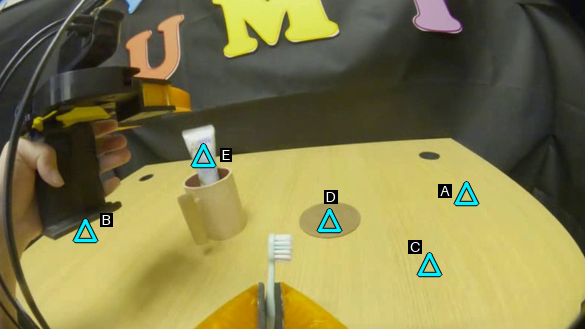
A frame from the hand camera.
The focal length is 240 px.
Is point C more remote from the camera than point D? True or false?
false
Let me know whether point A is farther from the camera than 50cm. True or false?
false
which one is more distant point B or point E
point B
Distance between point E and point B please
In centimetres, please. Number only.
46.0
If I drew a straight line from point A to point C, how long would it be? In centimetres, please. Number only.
20.8
